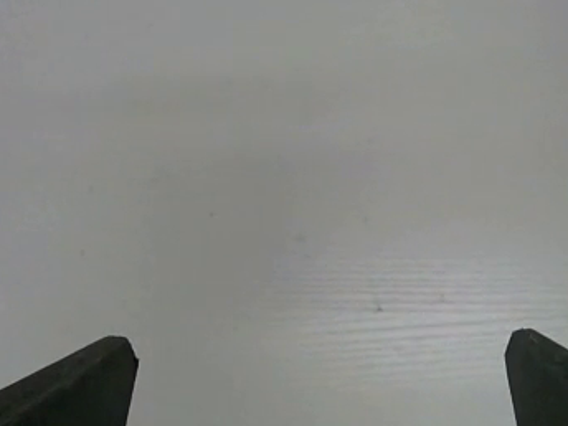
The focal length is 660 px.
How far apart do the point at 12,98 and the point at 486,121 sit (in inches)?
12.74

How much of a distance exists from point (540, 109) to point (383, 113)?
0.101 meters

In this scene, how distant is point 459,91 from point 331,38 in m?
0.095

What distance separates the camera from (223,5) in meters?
0.474

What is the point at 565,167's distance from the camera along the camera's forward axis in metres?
0.398

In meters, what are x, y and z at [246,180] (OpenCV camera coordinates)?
(-0.023, -0.020, 0.427)

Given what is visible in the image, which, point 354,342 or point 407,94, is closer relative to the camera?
point 354,342

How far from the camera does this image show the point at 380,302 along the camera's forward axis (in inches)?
15.28

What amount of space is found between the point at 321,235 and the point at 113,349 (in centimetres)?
27.5

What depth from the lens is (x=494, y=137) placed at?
41.1 centimetres

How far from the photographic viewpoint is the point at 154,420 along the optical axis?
1.268 feet

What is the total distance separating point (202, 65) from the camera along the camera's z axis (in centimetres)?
46.1

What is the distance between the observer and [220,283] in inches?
16.06

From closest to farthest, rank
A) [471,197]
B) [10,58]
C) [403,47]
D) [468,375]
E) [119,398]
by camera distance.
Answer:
[119,398] → [468,375] → [471,197] → [403,47] → [10,58]

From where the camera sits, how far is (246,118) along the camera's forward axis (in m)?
0.442

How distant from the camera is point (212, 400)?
38.5 cm

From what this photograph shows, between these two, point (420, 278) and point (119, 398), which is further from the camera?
point (420, 278)

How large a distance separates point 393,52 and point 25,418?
1.261 ft

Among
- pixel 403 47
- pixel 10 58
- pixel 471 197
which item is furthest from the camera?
pixel 10 58

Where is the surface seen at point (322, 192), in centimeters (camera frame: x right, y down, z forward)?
(2.5, -1.3, 41.7)

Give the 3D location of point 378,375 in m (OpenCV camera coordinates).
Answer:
(0.056, 0.095, 0.374)

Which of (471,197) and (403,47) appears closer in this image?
(471,197)

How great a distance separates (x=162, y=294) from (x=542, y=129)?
262 mm
